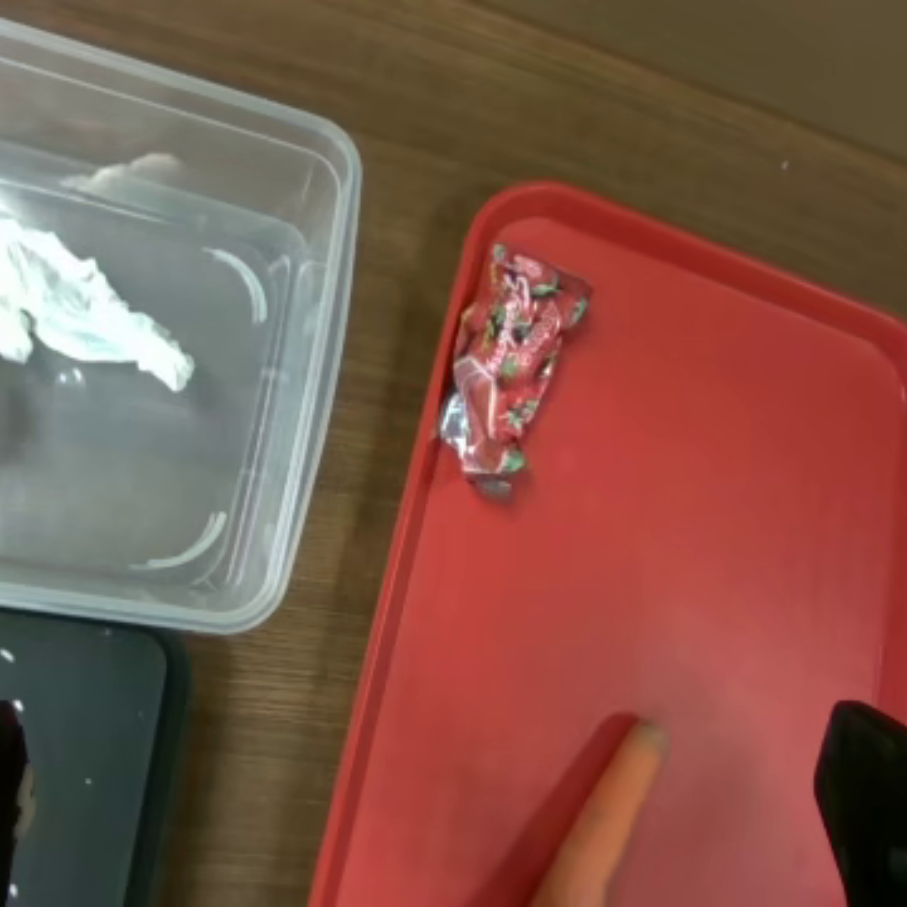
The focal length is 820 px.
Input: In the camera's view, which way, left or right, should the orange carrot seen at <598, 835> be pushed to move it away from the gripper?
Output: Right
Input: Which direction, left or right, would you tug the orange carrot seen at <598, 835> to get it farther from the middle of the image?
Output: Right
